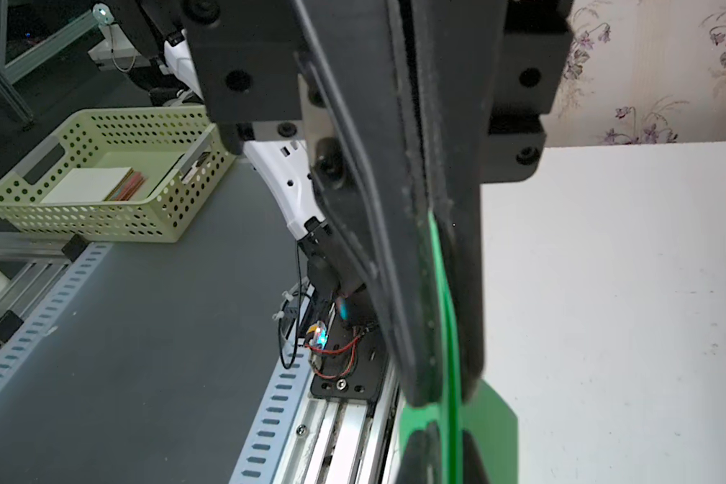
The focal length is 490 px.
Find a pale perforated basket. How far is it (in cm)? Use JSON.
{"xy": [164, 142], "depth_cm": 81.6}
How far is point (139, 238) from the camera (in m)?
0.69
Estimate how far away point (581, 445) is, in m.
0.41
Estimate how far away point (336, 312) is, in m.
0.53
